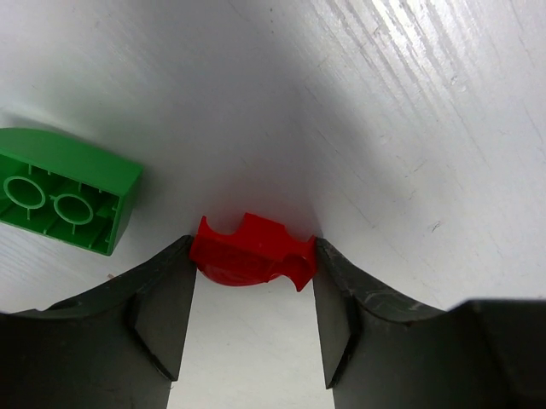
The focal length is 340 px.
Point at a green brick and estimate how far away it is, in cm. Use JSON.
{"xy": [69, 191], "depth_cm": 11.1}
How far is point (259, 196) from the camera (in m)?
0.135
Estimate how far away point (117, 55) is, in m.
0.105
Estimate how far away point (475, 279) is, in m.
0.160
